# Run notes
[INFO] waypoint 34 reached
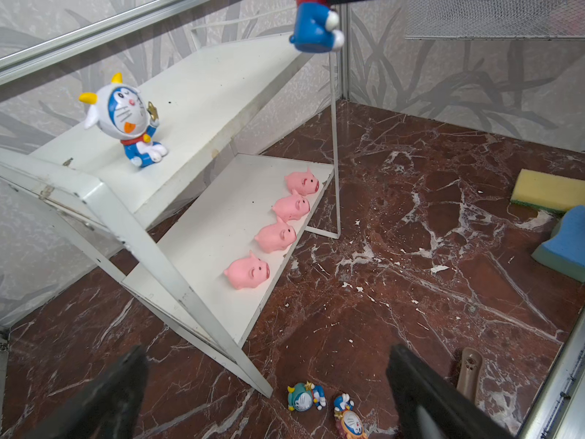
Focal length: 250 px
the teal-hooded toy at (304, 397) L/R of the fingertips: Right
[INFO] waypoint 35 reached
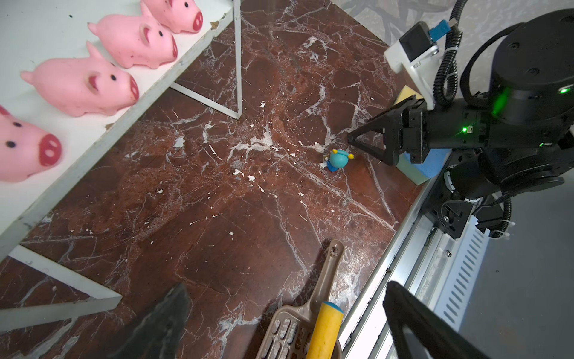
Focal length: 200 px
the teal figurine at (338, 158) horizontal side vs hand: Right
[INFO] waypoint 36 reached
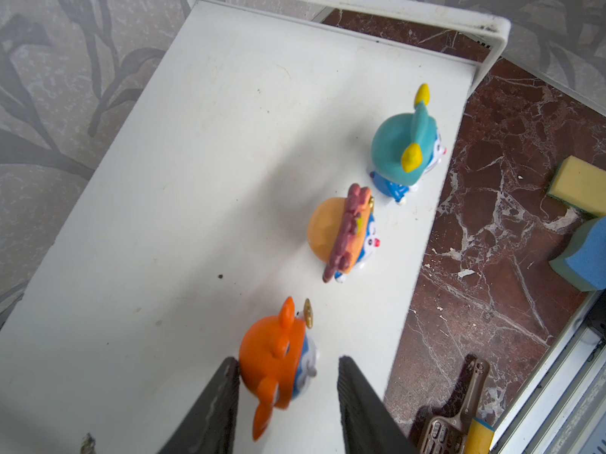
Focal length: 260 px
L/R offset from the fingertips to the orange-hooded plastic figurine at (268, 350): 0.006 m to the left
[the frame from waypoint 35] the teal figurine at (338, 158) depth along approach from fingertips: 0.241 m
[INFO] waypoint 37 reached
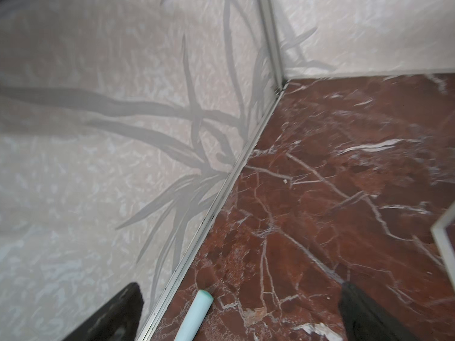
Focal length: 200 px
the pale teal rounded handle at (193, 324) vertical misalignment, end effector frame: 0.205 m down
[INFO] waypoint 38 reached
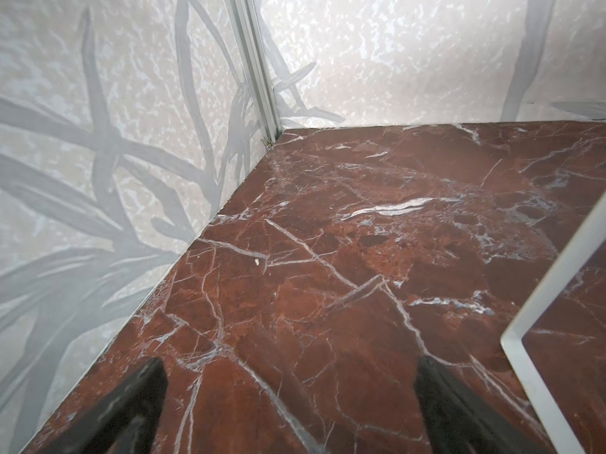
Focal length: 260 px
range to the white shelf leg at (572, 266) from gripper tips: 0.136 m
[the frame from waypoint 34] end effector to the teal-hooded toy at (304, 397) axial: 0.127 m
